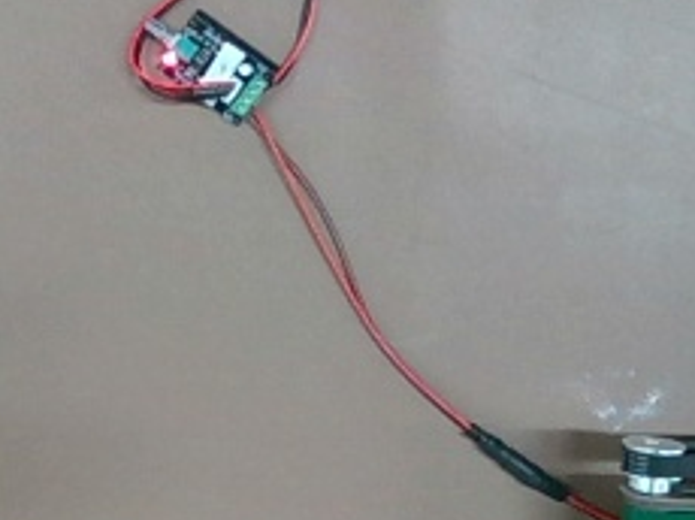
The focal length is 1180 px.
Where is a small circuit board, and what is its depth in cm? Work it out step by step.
Location: (206, 55)
Edge pixels: (173, 36), (259, 98)
Span in pixels = √((259 - 173)² + (98 - 36)²) = 106 px
Actual span ≈ 5.1 cm
Distance = focal length · actual span / span in pixels = 1180 · 5.1 / 106 = 56.8 cm
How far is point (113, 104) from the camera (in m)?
0.575
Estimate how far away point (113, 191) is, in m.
0.578
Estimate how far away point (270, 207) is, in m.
0.579
